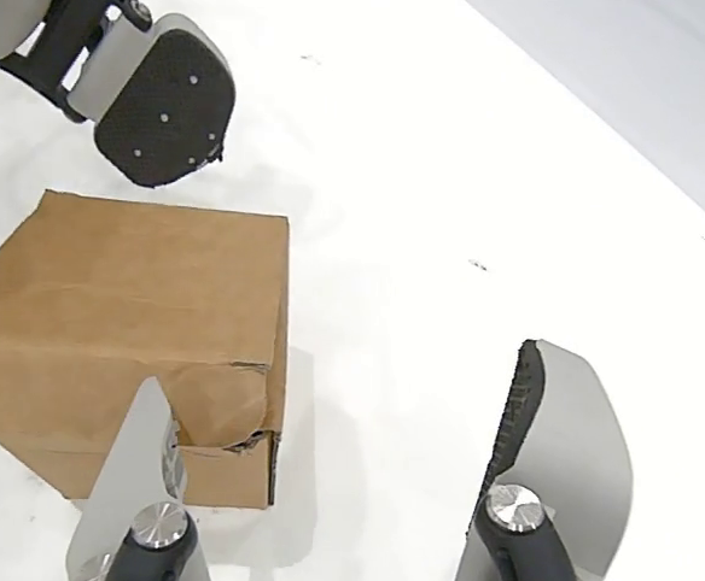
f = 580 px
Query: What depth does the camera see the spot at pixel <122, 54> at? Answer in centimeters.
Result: 21.0cm.
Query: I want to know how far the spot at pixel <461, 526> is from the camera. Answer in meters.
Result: 0.229m.
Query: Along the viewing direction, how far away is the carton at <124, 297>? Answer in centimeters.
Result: 15.7cm.
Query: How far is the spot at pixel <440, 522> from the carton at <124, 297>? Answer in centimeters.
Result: 15.2cm.
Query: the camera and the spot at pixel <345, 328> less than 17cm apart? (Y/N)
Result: N.
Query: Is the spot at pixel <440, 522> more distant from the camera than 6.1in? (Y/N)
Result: Y.
